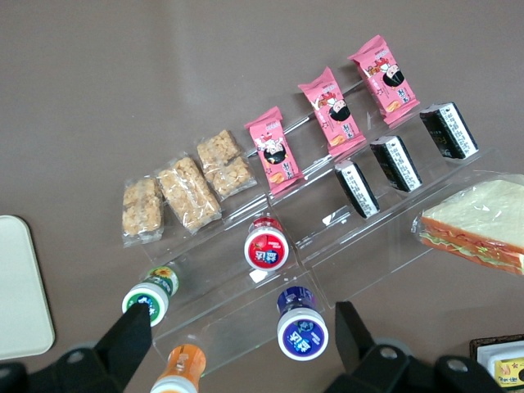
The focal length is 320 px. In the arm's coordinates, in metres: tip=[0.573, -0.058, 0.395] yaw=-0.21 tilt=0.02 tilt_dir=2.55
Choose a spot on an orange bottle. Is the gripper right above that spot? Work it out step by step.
Orange bottle: pixel (181, 376)
Going straight down, the gripper lands at: (266, 200)
Offset right in the picture ≈ -0.099 m
Offset up in the picture ≈ -0.179 m
Picture right, in the arm's axes = (cos(yaw), sin(yaw)) = (cos(-0.21), sin(-0.21)) = (0.978, -0.208)
Picture up, in the arm's axes = (-sin(yaw), cos(yaw)) = (0.208, 0.978)
Move = offset right × picture right + offset up × picture up = -0.099 × (0.978, -0.208) + (-0.179) × (0.208, 0.978) = (-0.134, -0.154) m
Goal = tip + move = (0.573, -0.058) + (-0.134, -0.154) = (0.439, -0.212) m
Length of the move = √((-0.134)² + (-0.154)²) = 0.204 m
Lined up (within 0.02 m)? 0.204 ≥ 0.02, so no
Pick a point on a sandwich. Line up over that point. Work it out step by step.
Sandwich: pixel (477, 224)
Going straight down, the gripper lands at: (266, 200)
Offset right in the picture ≈ 0.236 m
Offset up in the picture ≈ -0.006 m
Picture right, in the arm's axes = (cos(yaw), sin(yaw)) = (cos(-0.21), sin(-0.21)) = (0.978, -0.208)
Picture up, in the arm's axes = (-sin(yaw), cos(yaw)) = (0.208, 0.978)
Move = offset right × picture right + offset up × picture up = 0.236 × (0.978, -0.208) + (-0.006) × (0.208, 0.978) = (0.230, -0.055) m
Goal = tip + move = (0.573, -0.058) + (0.230, -0.055) = (0.803, -0.113) m
Length of the move = √(0.230² + (-0.055)²) = 0.236 m
Lined up before the move (within 0.02 m)? 0.236 ≥ 0.02, so no
